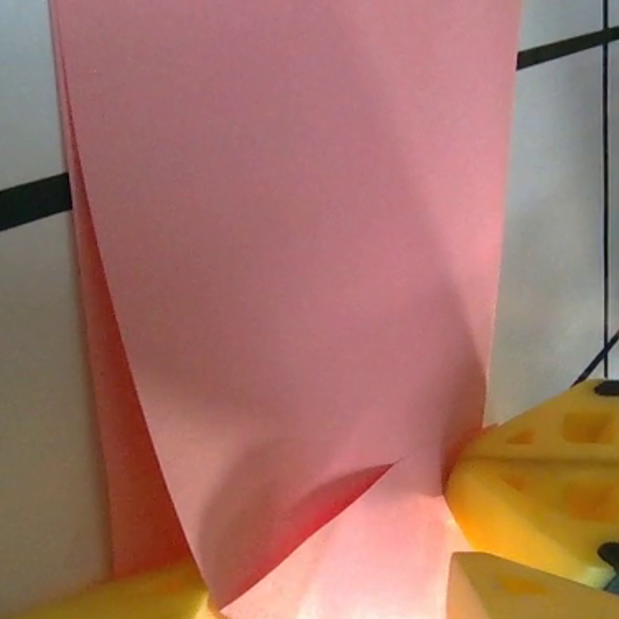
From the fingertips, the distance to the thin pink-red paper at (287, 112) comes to 3 inches.
